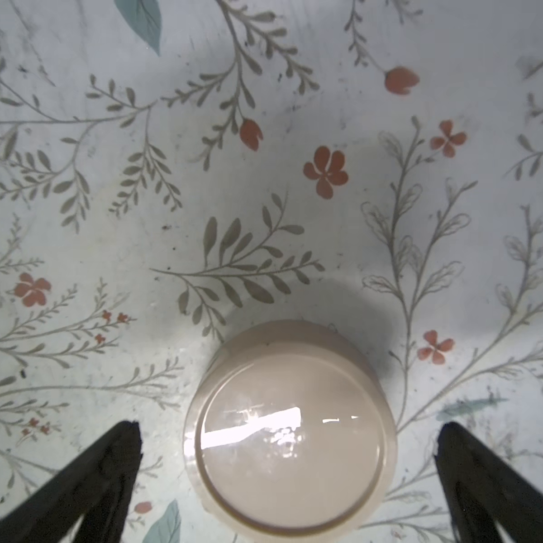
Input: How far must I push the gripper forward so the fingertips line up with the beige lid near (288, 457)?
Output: Roughly 0.9 cm
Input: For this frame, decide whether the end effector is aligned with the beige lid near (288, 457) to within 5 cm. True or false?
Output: True
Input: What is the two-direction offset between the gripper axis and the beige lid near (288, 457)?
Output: 0.2 cm left, then 2.2 cm down
